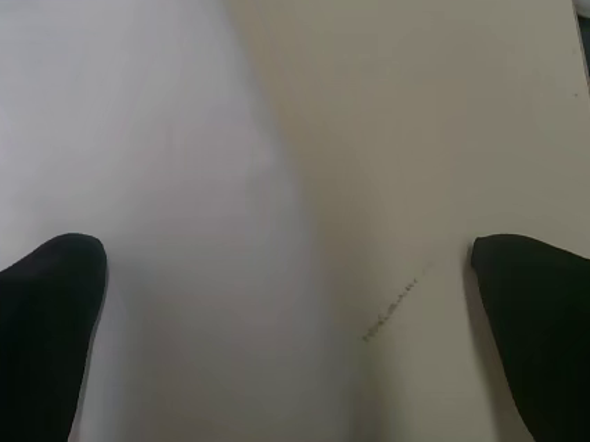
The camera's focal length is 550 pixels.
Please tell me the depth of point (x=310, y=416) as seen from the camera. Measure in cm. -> 9.3 centimetres
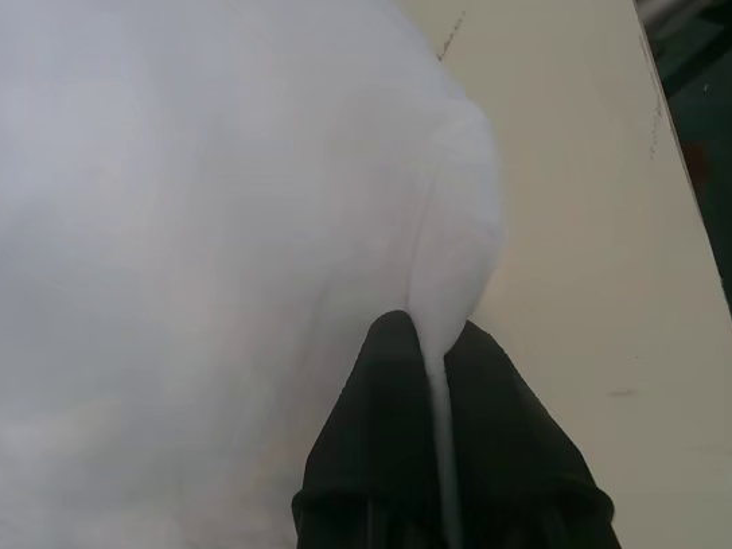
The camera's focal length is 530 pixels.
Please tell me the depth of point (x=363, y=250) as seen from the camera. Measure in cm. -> 9.7 centimetres
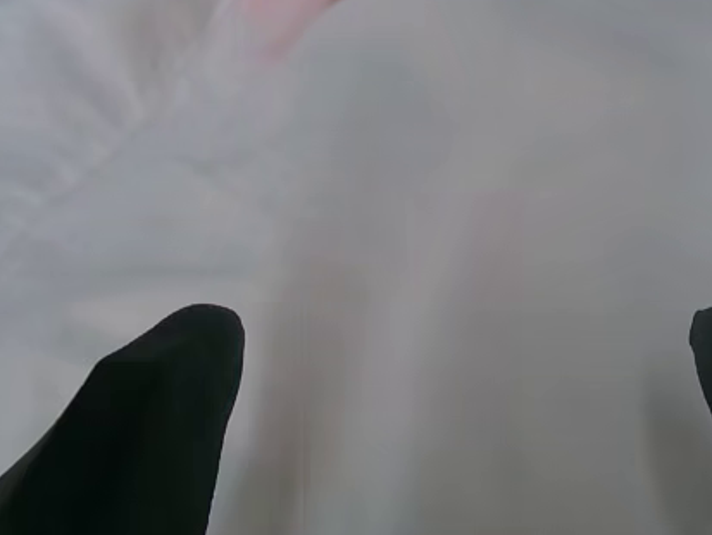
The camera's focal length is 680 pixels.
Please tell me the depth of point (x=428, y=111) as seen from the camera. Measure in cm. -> 16.8 centimetres
